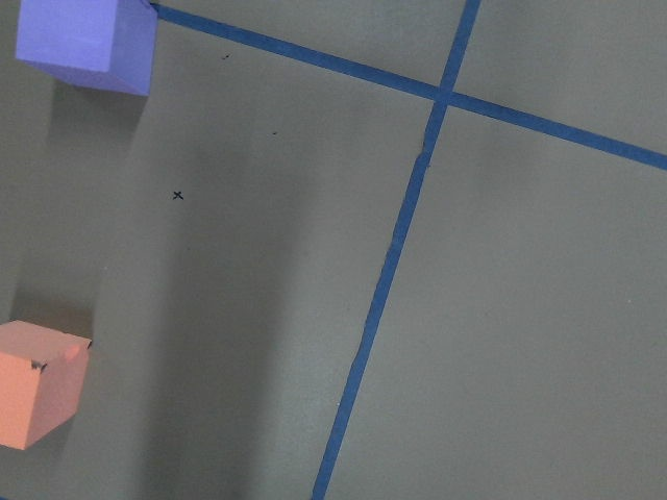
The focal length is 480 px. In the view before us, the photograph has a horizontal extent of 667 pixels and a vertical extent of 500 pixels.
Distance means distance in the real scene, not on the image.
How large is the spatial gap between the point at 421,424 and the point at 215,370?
162 millimetres

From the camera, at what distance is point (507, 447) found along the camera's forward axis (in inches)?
14.41

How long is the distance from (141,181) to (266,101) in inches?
4.31

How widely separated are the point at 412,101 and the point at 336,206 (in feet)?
0.307

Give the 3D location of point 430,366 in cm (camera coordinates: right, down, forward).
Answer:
(7.2, 8.9, 36.2)

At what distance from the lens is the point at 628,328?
0.358 metres

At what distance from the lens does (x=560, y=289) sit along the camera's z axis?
0.357m

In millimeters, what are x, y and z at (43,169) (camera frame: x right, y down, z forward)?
(-216, -59, 356)

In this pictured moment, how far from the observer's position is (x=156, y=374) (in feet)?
1.200

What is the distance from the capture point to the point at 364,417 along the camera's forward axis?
1.200 ft

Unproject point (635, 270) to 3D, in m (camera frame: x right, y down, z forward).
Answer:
(0.222, 0.016, 0.355)

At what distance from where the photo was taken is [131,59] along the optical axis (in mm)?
318

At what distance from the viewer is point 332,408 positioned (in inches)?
14.40

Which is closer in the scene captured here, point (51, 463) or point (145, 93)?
point (145, 93)

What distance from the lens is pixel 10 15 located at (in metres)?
0.349

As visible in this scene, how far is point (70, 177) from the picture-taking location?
1.167 feet

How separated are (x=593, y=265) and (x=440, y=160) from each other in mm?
137

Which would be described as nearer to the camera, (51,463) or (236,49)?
(236,49)

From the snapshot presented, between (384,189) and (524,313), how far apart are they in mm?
140

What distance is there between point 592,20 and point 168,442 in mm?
442
